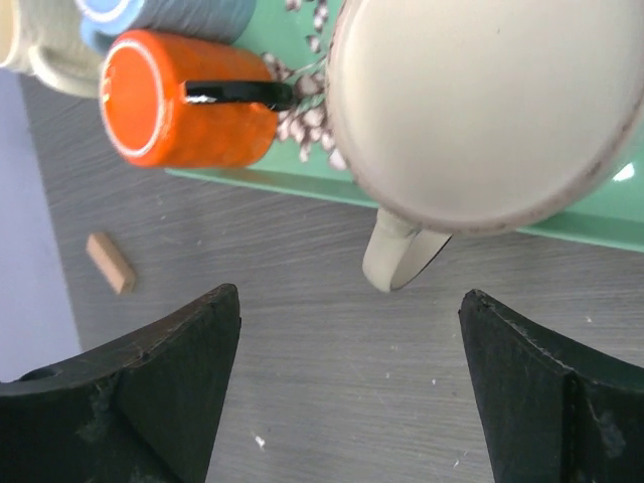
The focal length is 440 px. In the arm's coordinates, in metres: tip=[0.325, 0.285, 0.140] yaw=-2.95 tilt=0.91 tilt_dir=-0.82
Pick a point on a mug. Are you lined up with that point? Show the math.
Mug: at (492, 95)
Going straight down, the gripper lands at: (474, 251)
Gap right in the image ≈ 0.034 m
Gap up in the image ≈ 0.071 m
Image right, in the arm's axes = (cos(yaw), sin(yaw)) = (cos(-2.95), sin(-2.95)) = (-0.982, -0.190)
Image up, in the arm's axes = (-sin(yaw), cos(yaw)) = (0.190, -0.982)
Move = gap right × image right + gap up × image up = 0.034 × (-0.982, -0.190) + 0.071 × (0.190, -0.982) = (-0.020, -0.076) m
New position = tip + move = (0.325, 0.285) + (-0.020, -0.076) = (0.305, 0.209) m
Length of the move = √((-0.020)² + (-0.076)²) = 0.079 m
Lined up (within 0.02 m)? 0.079 ≥ 0.02, so no
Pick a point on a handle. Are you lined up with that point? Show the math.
Handle: at (76, 86)
Going straight down, the gripper lands at: (474, 251)
Gap right in the image ≈ -0.329 m
Gap up in the image ≈ 0.125 m
Image right, in the arm's axes = (cos(yaw), sin(yaw)) = (cos(-2.95), sin(-2.95)) = (-0.982, -0.190)
Image up, in the arm's axes = (-sin(yaw), cos(yaw)) = (0.190, -0.982)
Move = gap right × image right + gap up × image up = -0.329 × (-0.982, -0.190) + 0.125 × (0.190, -0.982) = (0.347, -0.060) m
New position = tip + move = (0.325, 0.285) + (0.347, -0.060) = (0.672, 0.225) m
Length of the move = √(0.347² + (-0.060)²) = 0.352 m
Lined up (within 0.02 m)? 0.352 ≥ 0.02, so no
